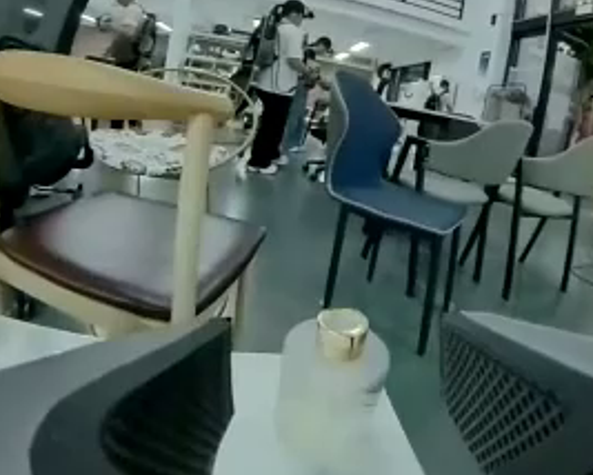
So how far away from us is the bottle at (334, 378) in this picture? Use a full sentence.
In this image, the depth of the bottle at (334, 378) is roughly 20 centimetres.
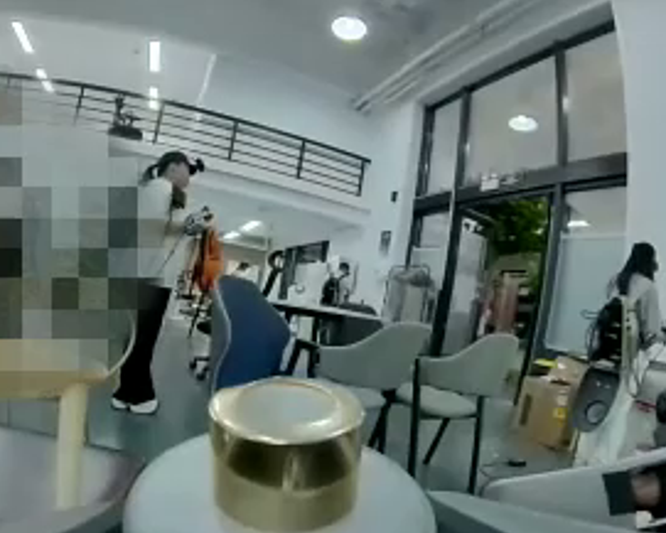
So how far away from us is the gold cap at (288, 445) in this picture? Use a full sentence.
In this image, the depth of the gold cap at (288, 445) is roughly 5 centimetres.
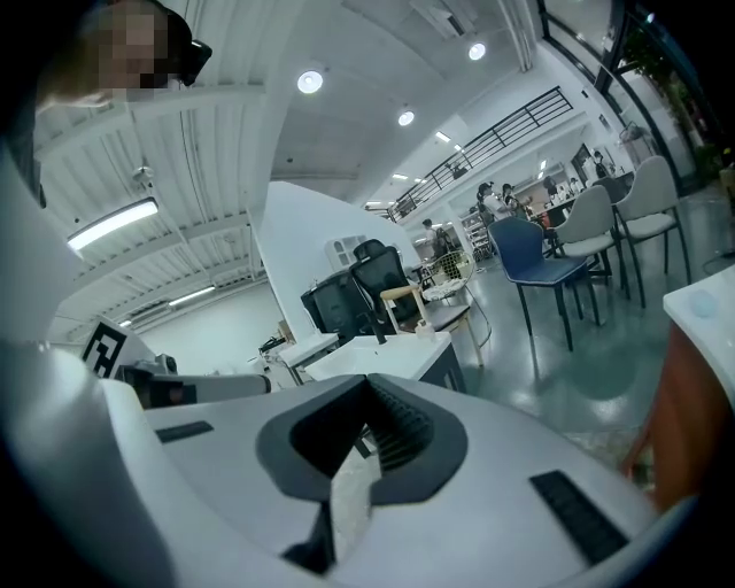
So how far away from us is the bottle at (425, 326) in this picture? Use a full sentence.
In this image, the depth of the bottle at (425, 326) is roughly 61 centimetres.
